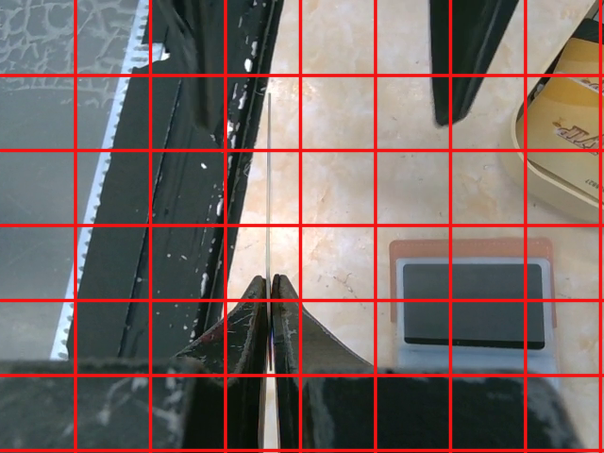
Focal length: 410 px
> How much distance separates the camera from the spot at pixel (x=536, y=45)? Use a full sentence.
The spot at pixel (x=536, y=45) is at a depth of 30.2 cm.
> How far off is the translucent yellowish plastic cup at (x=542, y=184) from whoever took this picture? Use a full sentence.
Looking through the camera, the translucent yellowish plastic cup at (x=542, y=184) is about 25.2 cm away.
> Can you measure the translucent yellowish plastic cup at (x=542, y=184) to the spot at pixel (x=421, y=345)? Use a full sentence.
In the real scene, the translucent yellowish plastic cup at (x=542, y=184) and the spot at pixel (x=421, y=345) are separated by 12.6 cm, point to point.
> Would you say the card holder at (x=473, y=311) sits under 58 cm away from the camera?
Yes
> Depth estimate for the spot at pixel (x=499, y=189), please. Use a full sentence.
The image puts the spot at pixel (x=499, y=189) at a depth of 29.1 cm.
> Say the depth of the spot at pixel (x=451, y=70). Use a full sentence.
In camera coordinates, the spot at pixel (x=451, y=70) has a depth of 12.6 cm.
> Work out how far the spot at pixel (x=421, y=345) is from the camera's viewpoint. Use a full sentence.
The scene depth at the spot at pixel (x=421, y=345) is 27.5 cm.
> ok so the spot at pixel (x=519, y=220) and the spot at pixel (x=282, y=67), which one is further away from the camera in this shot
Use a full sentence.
When the spot at pixel (x=519, y=220) and the spot at pixel (x=282, y=67) are compared by camera distance, the farther is the spot at pixel (x=282, y=67).
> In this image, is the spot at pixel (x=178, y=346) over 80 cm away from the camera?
No
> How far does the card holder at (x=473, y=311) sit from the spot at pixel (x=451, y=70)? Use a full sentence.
The straight-line distance between the spot at pixel (x=451, y=70) and the card holder at (x=473, y=311) is 19.0 cm.
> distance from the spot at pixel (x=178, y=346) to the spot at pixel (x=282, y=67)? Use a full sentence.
The distance separating the spot at pixel (x=178, y=346) and the spot at pixel (x=282, y=67) is roughly 24.5 cm.
